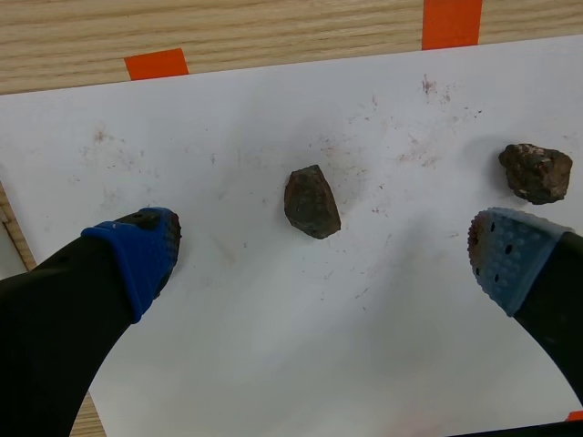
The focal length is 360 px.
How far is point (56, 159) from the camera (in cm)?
13.4
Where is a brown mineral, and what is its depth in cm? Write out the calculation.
Position in the image: (311, 208)
Edge pixels: (298, 170), (319, 238)
Apparent size = √((319 − 298)² + (238 − 170)²) = 71 px
Physical size ≈ 2.6 cm
Depth = focal length × physical size / apparent size = 360 × 2.6 / 71 = 13.2 cm
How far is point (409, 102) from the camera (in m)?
0.134
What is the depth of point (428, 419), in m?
0.204
